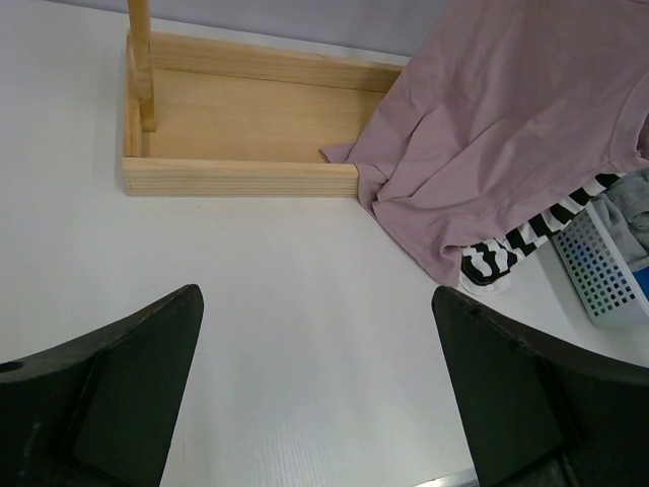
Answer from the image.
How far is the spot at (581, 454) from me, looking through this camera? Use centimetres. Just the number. 6.8
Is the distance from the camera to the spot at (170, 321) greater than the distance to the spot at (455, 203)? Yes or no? No.
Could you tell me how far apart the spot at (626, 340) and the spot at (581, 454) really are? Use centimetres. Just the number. 66.1
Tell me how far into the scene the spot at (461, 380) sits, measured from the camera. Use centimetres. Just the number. 12.3
